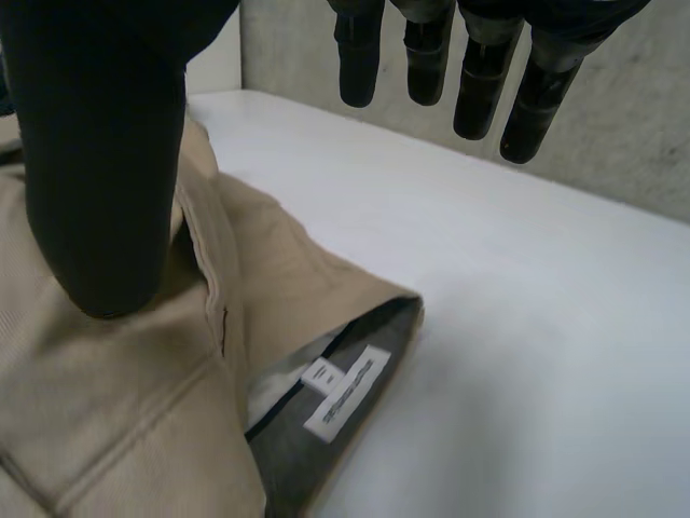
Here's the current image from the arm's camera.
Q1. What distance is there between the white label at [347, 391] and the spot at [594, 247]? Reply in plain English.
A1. About 33.0 centimetres apart.

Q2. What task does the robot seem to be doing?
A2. It seems to be handling a garment on a table, perhaps to fold or straighten it.

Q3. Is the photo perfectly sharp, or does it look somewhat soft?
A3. It looks somewhat soft, with fine details such as small print blurred.

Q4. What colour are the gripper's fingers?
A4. The gripper's fingers are black.

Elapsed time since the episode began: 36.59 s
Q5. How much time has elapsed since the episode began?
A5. 36.59 seconds have elapsed since the episode began.

